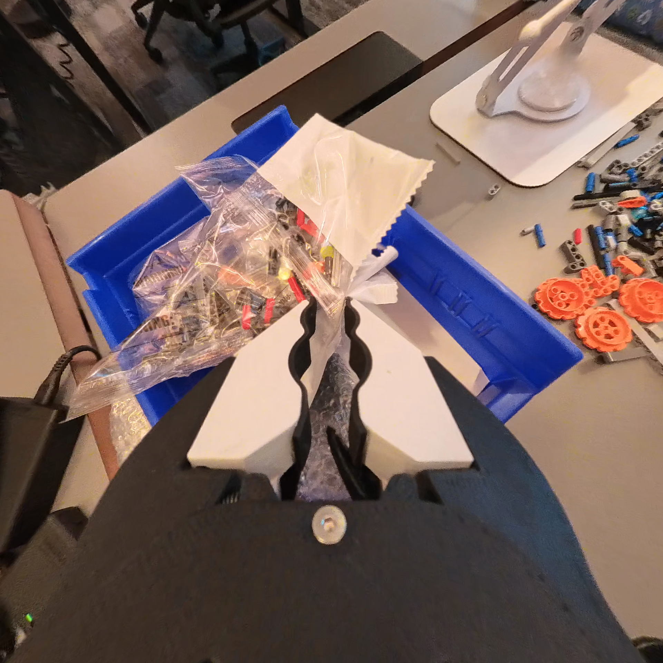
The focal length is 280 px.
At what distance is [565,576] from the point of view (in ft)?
0.152

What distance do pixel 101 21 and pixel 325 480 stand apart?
3.092m

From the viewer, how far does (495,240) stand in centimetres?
28.3

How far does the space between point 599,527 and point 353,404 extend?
0.264 meters

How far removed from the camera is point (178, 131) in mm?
386

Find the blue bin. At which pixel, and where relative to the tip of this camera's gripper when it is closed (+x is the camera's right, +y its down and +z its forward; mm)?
(466,287), offset (90, -14, 34)

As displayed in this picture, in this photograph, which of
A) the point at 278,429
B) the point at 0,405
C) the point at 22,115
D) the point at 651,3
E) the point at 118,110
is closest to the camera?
the point at 278,429

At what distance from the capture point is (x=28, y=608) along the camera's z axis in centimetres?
19.2

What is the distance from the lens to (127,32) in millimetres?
1750

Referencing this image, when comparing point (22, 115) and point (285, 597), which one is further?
point (22, 115)

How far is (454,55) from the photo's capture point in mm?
361

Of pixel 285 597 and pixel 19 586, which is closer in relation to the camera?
pixel 285 597

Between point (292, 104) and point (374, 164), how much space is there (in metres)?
0.339

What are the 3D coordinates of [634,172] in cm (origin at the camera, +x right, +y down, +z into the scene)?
(29.9, -15.7, 27.5)

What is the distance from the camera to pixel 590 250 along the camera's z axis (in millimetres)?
269

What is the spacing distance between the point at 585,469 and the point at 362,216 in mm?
262

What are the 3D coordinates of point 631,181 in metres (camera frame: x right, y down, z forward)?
(0.298, -0.150, 0.277)

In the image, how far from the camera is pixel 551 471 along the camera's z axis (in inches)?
8.72
